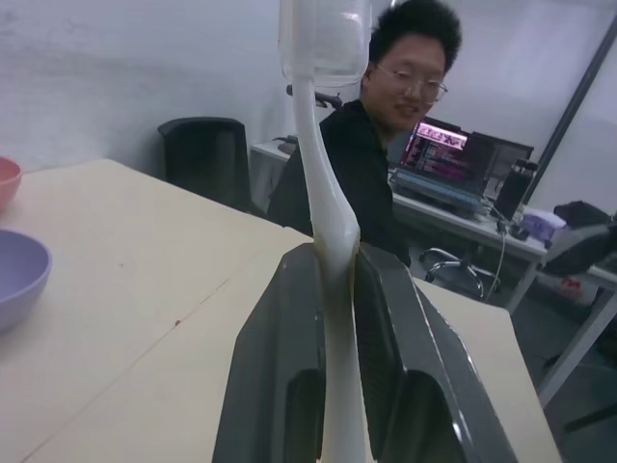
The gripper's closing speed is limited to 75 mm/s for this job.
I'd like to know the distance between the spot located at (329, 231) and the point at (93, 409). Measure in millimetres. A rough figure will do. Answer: Looks like 307 mm.
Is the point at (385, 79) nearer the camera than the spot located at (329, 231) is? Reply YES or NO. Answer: NO
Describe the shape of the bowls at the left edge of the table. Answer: Round
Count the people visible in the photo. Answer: One
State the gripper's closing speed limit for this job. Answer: The gripper's closing speed limit is 75 mm/s.
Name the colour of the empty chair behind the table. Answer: Black
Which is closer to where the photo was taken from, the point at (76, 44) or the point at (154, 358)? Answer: The point at (154, 358), it seems.
